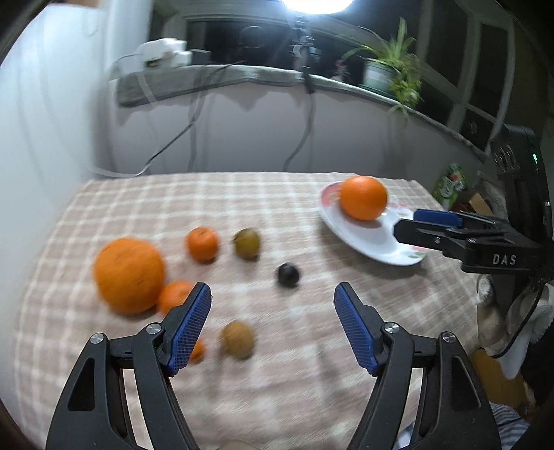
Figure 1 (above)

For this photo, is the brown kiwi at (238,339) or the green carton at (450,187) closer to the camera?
the brown kiwi
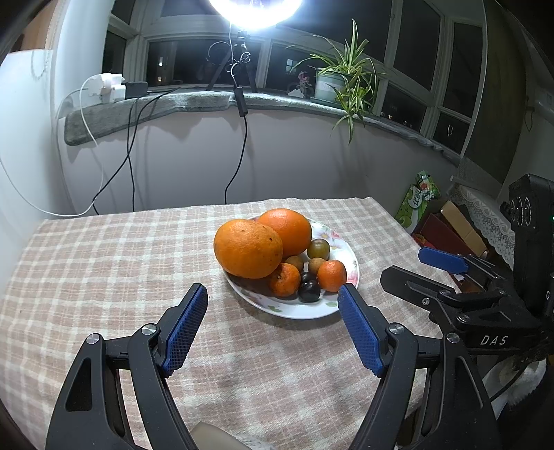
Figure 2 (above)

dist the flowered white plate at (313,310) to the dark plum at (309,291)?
0.9 inches
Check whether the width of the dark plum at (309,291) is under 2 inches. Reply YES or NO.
YES
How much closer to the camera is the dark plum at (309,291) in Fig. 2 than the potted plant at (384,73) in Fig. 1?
8.3 inches
